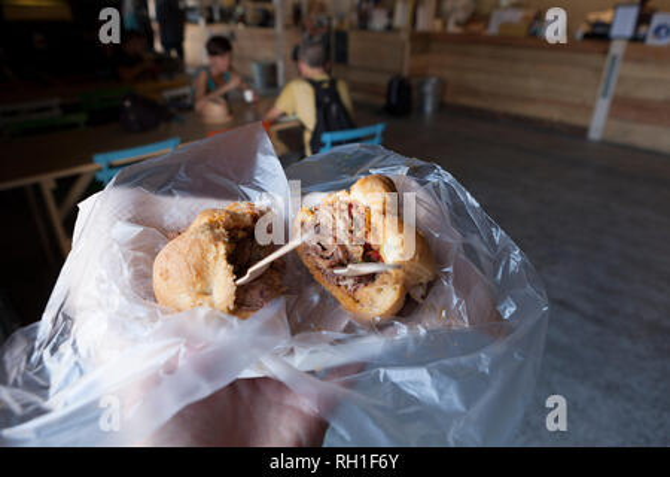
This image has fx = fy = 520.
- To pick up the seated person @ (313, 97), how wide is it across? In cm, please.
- 40.3 cm
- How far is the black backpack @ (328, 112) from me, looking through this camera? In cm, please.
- 279.8 cm
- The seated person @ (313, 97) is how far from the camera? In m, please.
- 2.817 m
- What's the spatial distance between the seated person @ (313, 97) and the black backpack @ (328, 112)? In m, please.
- 0.120 m
